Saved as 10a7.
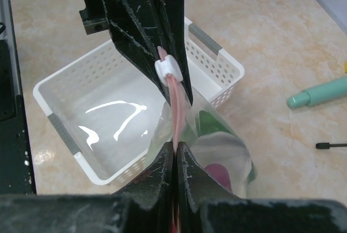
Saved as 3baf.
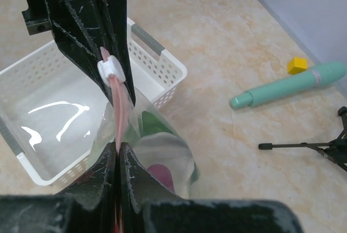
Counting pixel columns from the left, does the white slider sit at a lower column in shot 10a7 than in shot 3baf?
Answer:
no
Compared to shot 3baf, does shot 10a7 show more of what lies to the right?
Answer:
no
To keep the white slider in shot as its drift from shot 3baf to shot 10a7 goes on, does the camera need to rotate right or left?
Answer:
right
